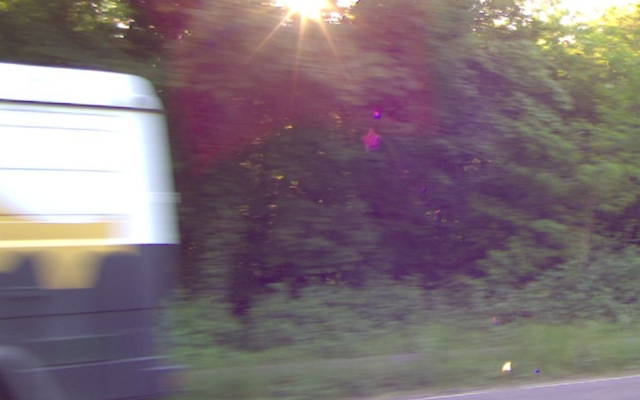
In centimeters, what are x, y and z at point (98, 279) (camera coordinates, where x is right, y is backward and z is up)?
(-145, -529, -52)

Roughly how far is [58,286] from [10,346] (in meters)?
0.44

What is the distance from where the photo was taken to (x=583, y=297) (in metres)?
15.2

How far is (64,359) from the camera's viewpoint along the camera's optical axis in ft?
17.0

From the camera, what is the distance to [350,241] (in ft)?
49.8

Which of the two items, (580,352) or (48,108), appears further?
(580,352)

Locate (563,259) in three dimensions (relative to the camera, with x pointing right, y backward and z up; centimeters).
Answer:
(536, -1566, -125)

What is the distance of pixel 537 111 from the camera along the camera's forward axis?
15277 millimetres

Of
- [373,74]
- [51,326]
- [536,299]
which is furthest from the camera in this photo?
[536,299]

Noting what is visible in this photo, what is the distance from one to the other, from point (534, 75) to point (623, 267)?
14.8 ft

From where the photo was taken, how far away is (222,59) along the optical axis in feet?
40.7

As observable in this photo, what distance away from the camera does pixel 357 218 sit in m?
15.5

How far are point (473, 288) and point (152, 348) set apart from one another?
953 centimetres

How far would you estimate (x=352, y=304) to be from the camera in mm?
14319

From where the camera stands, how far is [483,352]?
956 cm

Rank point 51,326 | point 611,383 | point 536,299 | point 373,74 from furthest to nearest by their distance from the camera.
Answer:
point 536,299, point 373,74, point 611,383, point 51,326

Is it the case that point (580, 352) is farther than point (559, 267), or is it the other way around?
point (559, 267)

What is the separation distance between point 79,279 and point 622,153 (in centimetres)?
1450

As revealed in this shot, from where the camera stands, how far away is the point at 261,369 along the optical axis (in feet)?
27.7

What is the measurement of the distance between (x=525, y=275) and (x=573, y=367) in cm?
648

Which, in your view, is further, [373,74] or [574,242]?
[574,242]

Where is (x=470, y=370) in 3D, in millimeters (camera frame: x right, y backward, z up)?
(1852, -8880, -2010)

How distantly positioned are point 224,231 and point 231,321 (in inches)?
87.6
